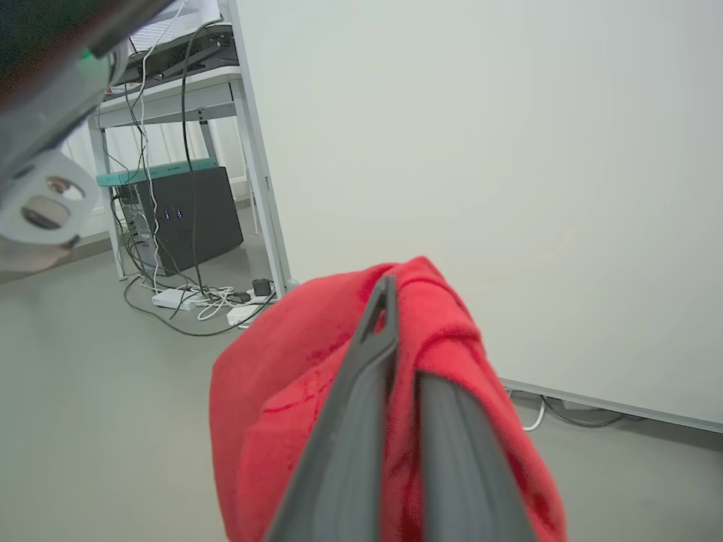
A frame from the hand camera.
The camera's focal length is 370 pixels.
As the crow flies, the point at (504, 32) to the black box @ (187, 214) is 1835 millimeters.
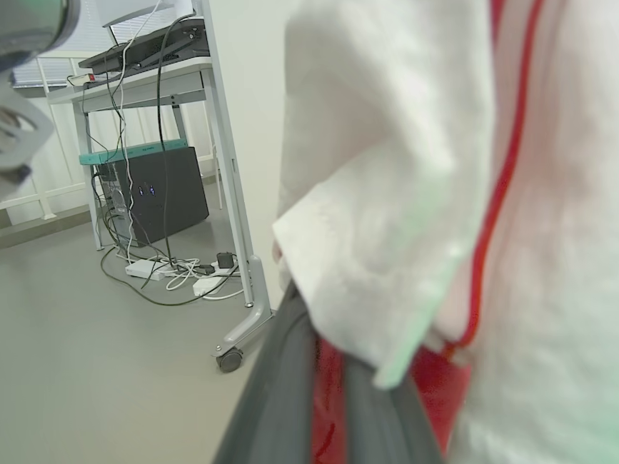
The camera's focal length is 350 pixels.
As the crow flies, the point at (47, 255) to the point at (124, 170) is 773 millimeters.
